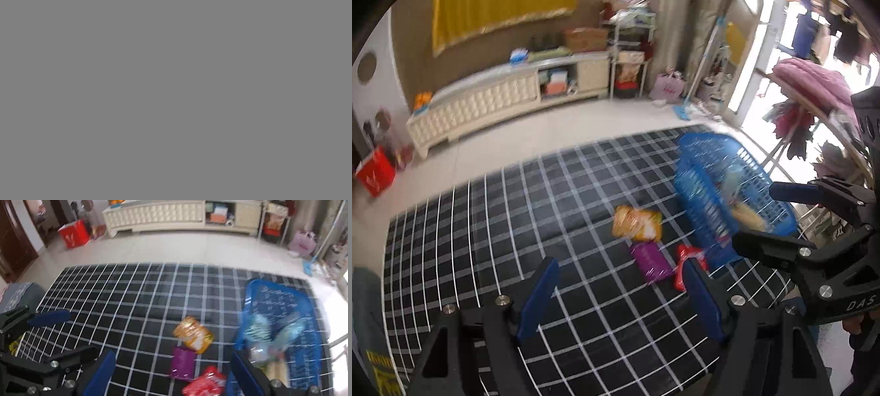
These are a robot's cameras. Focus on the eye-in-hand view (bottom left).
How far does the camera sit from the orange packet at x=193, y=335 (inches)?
about 14.7 inches

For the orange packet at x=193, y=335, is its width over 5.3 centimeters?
yes

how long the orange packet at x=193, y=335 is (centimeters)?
about 9.6 centimeters

